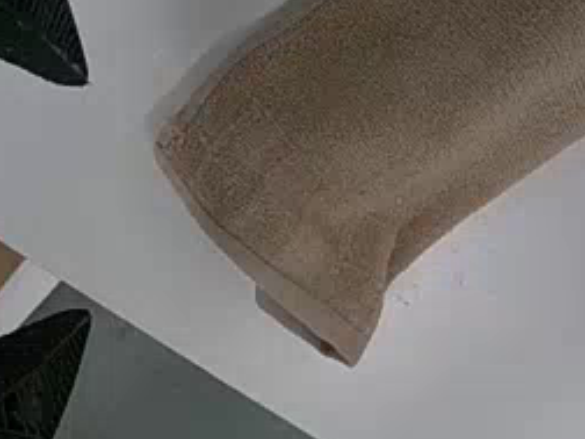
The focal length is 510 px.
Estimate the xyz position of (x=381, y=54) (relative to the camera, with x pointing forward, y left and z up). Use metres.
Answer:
(0.235, -0.042, 0.078)

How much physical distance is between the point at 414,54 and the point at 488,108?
0.042m

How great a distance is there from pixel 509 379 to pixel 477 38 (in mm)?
270

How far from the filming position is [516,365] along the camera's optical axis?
0.379 m

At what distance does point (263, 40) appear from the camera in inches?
9.21

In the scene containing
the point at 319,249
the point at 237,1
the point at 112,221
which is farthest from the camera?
the point at 112,221

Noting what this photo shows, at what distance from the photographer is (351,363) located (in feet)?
0.869

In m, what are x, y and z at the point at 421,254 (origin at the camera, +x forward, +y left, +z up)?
(0.294, -0.074, -0.020)

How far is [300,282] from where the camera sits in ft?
0.828

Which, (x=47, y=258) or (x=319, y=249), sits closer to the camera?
(x=319, y=249)

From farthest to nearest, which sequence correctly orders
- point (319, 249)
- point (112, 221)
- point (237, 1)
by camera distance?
point (112, 221) → point (319, 249) → point (237, 1)

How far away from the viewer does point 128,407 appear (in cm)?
159.0

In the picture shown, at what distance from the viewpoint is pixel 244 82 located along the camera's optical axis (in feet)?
0.759

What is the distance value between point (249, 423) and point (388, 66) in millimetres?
1625

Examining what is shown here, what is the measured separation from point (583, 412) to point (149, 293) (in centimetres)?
35.4

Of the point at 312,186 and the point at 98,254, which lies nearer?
the point at 312,186

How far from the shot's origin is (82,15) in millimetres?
227

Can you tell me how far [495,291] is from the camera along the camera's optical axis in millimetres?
338

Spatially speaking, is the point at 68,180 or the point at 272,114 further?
the point at 68,180

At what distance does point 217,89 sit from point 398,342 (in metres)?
0.220

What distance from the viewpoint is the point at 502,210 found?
304 mm

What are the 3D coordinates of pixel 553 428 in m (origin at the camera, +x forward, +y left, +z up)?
(0.423, -0.213, -0.171)

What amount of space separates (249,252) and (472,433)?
0.938 feet
